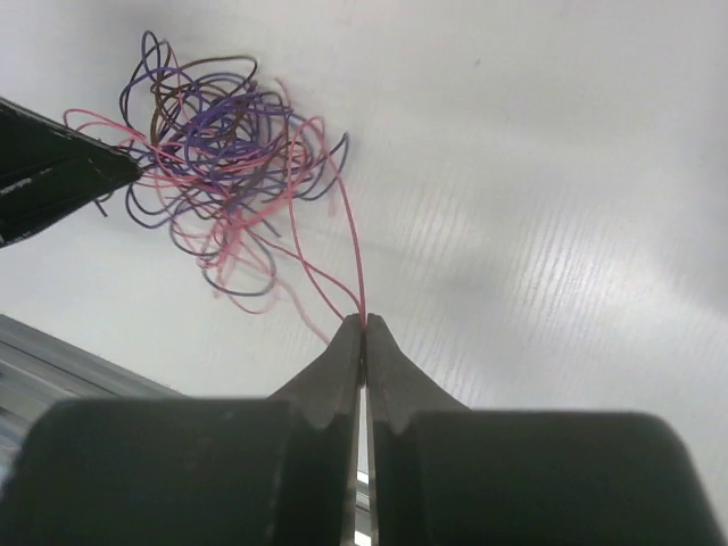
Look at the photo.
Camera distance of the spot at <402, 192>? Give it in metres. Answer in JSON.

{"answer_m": 0.277}

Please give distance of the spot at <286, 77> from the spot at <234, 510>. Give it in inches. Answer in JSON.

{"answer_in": 11.9}

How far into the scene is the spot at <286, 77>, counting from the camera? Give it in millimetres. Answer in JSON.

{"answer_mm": 291}

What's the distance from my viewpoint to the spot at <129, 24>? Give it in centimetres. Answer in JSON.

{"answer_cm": 31.6}

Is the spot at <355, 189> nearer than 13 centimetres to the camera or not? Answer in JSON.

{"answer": false}

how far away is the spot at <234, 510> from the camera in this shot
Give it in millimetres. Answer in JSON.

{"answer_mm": 28}

